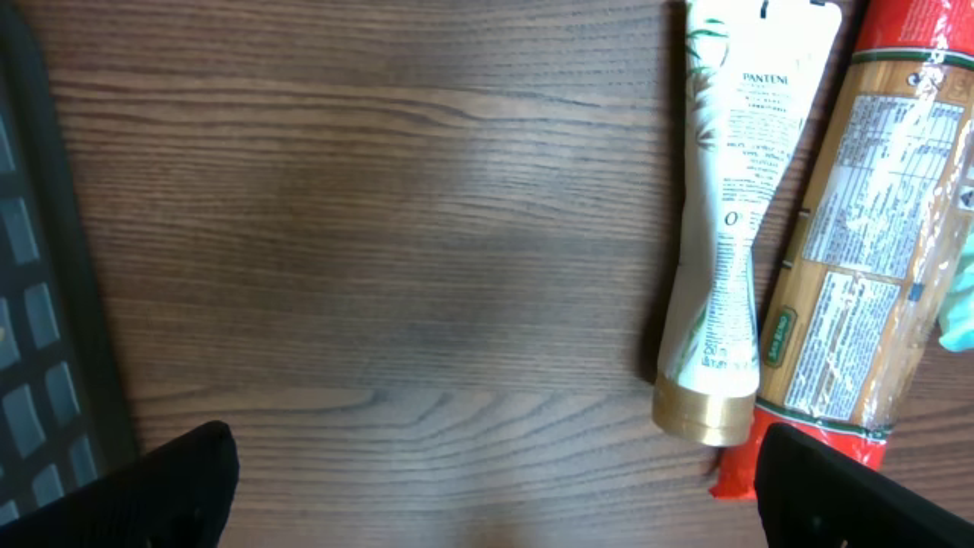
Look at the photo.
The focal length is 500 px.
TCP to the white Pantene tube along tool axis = 172 millimeters
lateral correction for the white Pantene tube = Right
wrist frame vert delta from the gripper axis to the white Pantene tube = 69 millimeters up
